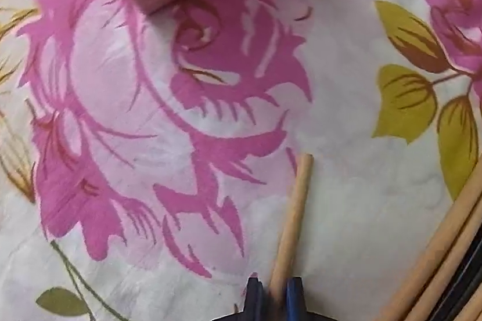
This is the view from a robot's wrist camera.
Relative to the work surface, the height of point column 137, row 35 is 0.0 in.
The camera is 5.0 in above the work surface.
